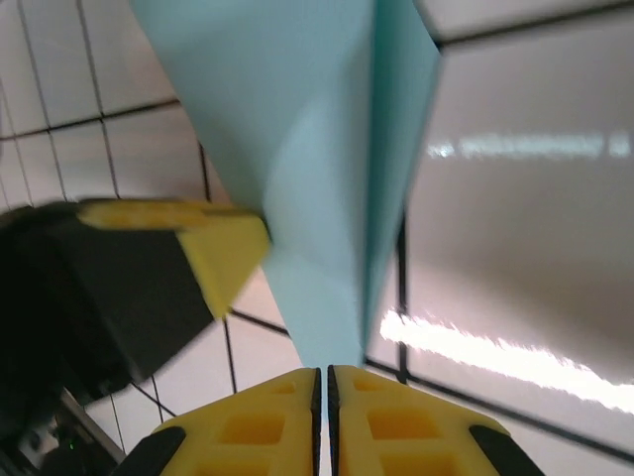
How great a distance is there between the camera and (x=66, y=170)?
0.966 feet

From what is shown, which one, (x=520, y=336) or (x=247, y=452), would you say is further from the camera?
(x=520, y=336)

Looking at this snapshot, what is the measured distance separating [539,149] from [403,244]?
1.76 inches

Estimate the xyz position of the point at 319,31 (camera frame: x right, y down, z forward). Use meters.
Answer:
(0.001, -0.065, 0.121)

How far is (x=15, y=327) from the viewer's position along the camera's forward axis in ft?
0.364

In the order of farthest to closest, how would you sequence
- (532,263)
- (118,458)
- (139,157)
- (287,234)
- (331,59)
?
(118,458), (139,157), (287,234), (331,59), (532,263)

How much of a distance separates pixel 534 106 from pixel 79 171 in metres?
0.290

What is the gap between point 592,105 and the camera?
0.269 feet

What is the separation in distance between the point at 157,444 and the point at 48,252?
0.265 ft

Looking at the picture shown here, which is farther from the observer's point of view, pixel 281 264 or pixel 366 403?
pixel 281 264

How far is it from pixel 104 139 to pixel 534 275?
0.243 m

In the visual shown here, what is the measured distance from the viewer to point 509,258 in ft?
0.330

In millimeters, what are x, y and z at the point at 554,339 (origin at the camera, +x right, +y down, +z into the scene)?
(60, 25, 98)

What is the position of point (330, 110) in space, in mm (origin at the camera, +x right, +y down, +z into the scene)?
(4, -42, 125)

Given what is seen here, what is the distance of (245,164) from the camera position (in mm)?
158

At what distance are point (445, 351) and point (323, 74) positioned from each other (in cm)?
9.4

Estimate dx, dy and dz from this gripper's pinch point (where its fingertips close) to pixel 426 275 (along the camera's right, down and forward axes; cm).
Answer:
(3.1, -2.5, 2.4)

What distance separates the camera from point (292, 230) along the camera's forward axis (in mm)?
149

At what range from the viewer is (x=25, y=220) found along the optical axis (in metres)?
0.129

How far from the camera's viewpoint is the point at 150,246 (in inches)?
4.72

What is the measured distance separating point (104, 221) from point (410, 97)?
4.02 inches

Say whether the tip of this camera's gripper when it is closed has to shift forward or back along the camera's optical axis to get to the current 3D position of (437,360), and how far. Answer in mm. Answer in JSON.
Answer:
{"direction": "forward", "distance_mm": 29}

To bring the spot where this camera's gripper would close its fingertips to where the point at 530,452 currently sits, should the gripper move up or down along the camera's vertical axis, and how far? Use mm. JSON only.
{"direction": "down", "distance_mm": 25}

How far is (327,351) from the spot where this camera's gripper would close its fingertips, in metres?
0.061

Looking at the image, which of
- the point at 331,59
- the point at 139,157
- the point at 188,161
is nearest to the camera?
the point at 331,59

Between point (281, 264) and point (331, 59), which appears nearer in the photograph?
point (331, 59)

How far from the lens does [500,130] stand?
9.5 cm
